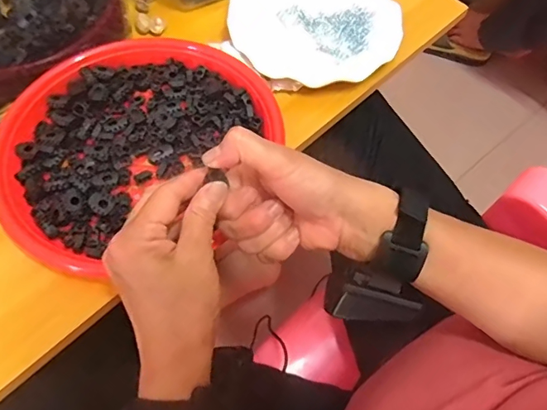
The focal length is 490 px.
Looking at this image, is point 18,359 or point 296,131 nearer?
point 18,359

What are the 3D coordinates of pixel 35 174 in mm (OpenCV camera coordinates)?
(-202, -28, 436)

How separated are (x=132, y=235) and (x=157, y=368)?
0.254 feet

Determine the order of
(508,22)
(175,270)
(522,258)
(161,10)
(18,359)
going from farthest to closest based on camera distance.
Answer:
(508,22), (161,10), (18,359), (522,258), (175,270)

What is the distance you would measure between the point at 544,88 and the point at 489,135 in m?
0.24

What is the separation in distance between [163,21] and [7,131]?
19.9cm

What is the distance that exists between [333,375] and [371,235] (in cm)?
27.4

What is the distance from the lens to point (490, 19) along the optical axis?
1104 mm

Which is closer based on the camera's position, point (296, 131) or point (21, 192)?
point (21, 192)

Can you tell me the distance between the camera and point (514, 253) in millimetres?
342

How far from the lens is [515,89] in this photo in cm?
113.5

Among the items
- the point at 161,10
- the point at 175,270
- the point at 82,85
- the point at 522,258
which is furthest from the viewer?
the point at 161,10

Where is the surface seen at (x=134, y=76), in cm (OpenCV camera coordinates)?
(-13.6, -12.8, 48.5)

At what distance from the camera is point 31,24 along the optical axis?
49.3 centimetres

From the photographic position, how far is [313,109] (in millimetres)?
486

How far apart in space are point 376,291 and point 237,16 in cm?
32.9

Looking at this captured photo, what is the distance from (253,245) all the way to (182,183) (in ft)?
0.22

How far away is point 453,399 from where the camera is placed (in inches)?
13.61

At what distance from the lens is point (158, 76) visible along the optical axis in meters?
0.49

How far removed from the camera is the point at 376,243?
0.34 meters

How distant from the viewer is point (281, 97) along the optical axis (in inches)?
19.01

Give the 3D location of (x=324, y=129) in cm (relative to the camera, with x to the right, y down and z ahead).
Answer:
(5.3, -7.9, 49.4)

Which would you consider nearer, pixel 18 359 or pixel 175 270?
pixel 175 270
